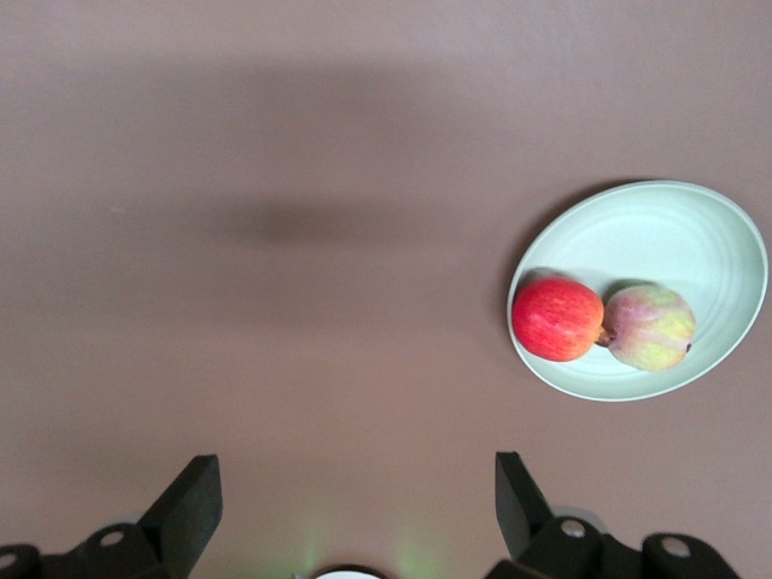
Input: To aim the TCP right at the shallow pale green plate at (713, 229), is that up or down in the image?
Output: Up.
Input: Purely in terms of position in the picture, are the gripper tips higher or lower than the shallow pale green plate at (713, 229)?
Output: Lower.
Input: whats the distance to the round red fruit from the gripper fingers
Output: 277 millimeters.
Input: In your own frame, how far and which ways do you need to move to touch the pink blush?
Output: Right: 234 millimeters, up: 3 millimeters and forward: 227 millimeters.
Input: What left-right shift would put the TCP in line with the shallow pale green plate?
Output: Right: 303 millimeters.
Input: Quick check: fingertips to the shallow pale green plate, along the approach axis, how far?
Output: 258 millimeters.
